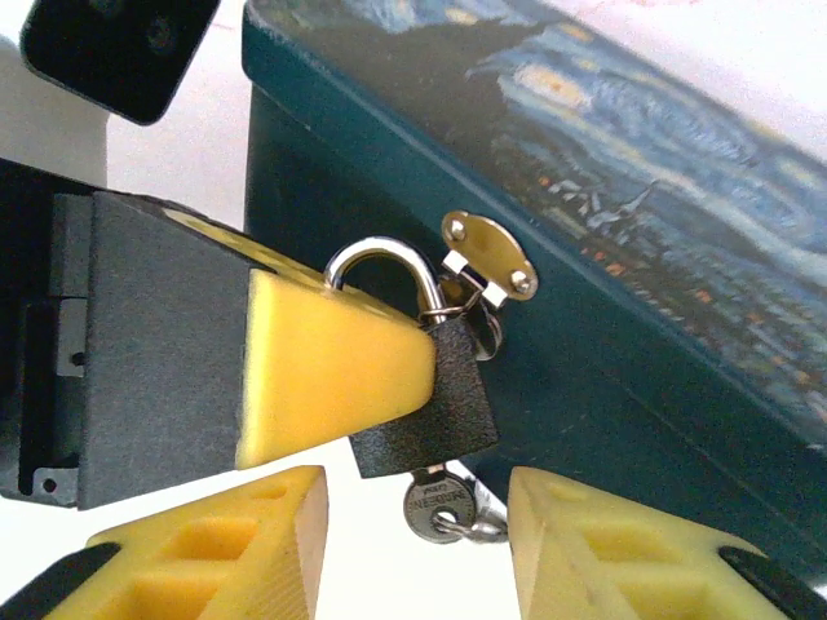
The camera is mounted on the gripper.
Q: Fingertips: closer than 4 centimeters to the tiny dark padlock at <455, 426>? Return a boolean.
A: True
